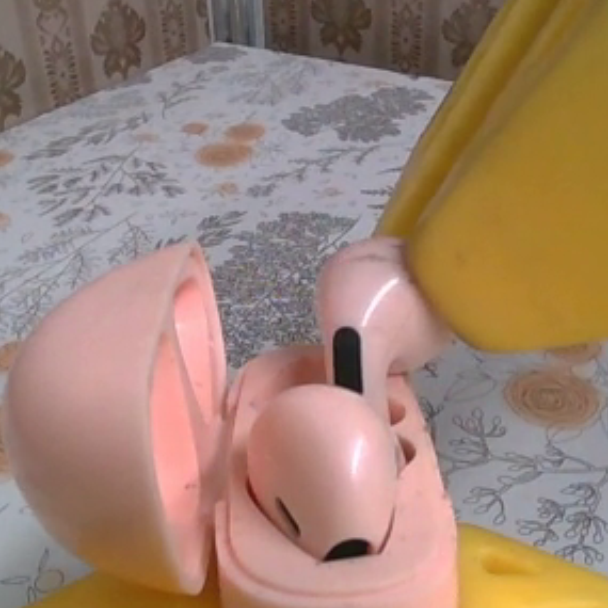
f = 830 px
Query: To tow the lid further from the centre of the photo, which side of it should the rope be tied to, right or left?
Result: left
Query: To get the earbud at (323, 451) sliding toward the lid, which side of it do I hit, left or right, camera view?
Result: right
